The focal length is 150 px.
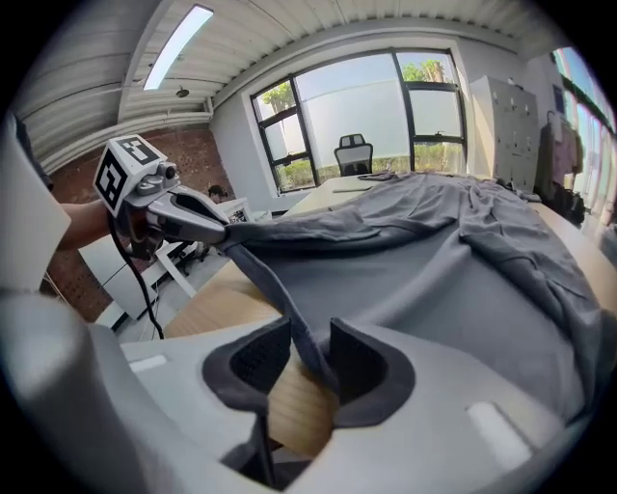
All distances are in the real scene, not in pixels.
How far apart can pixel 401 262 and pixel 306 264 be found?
0.396 feet

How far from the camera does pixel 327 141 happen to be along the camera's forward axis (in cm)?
217.2

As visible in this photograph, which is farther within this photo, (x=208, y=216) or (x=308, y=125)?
(x=308, y=125)

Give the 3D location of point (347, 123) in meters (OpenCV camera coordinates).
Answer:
(0.603, -1.989, 1.888)

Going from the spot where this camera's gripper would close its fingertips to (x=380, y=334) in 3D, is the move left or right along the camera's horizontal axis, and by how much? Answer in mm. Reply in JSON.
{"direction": "right", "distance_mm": 44}

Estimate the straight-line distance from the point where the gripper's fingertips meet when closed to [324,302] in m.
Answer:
0.034

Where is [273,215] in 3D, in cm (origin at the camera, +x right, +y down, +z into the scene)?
(-82.8, -71.7, 318.0)

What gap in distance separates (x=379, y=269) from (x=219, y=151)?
394.8 centimetres

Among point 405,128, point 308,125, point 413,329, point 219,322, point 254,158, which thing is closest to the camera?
point 413,329

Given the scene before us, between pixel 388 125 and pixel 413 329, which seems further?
pixel 388 125

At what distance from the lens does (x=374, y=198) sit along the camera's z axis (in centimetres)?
36.0

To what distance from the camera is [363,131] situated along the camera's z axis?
1.874 meters

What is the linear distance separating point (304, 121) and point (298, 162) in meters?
0.766

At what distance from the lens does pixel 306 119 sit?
79.82 inches

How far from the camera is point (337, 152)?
175.6 centimetres

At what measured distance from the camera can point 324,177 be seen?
2577mm

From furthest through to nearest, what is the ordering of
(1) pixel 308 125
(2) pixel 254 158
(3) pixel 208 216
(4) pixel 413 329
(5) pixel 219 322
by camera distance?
(2) pixel 254 158 → (1) pixel 308 125 → (3) pixel 208 216 → (5) pixel 219 322 → (4) pixel 413 329

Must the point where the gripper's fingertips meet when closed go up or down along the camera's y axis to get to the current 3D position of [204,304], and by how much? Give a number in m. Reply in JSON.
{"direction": "down", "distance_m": 0.028}

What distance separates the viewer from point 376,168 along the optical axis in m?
2.152

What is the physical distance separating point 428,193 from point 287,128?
114.57 inches

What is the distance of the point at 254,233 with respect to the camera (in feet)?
0.615

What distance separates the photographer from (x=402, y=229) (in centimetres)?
20.6

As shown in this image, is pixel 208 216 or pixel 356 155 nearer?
pixel 208 216

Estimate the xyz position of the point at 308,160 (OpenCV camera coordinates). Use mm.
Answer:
(-38, -1622, 2480)

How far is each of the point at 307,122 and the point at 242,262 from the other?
288.7cm

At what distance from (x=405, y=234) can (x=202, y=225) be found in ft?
0.905

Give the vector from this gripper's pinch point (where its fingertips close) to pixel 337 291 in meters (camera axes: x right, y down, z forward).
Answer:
(0.034, -0.009, 0.031)
